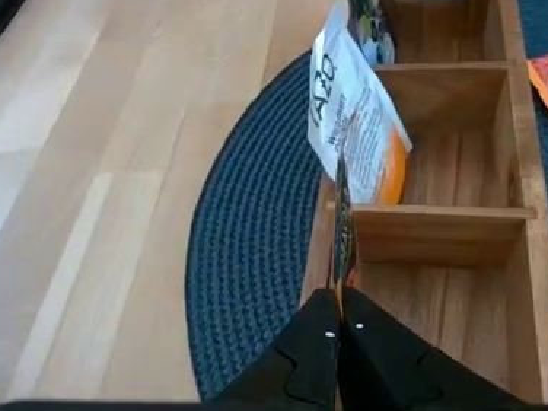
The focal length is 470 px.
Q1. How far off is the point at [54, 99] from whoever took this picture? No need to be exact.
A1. It's roughly 0.33 m from the lens.

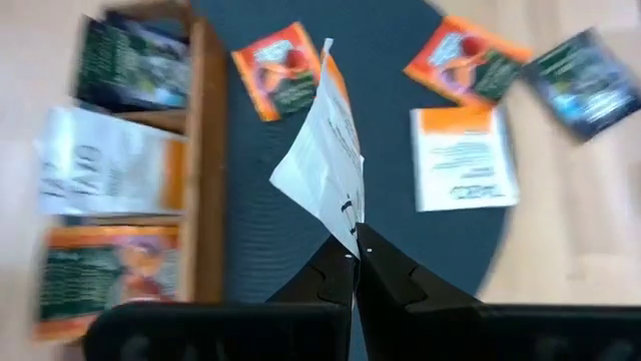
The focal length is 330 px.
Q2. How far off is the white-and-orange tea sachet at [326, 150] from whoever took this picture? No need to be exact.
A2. It's roughly 0.09 m from the lens.

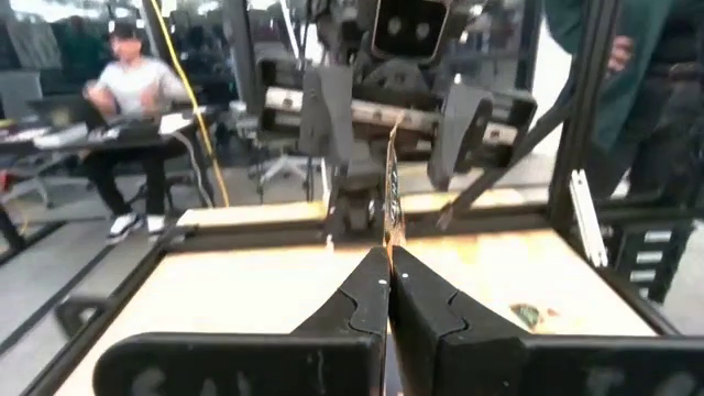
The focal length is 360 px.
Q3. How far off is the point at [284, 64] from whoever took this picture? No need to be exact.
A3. It's roughly 0.23 m from the lens.

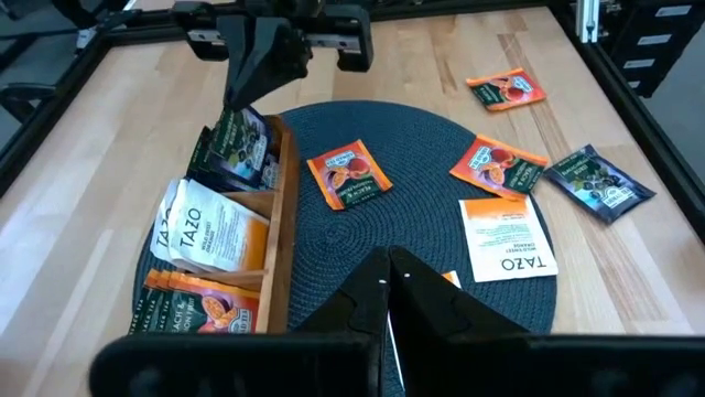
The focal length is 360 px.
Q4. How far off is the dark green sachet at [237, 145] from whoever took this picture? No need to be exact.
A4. It's roughly 0.33 m from the lens.

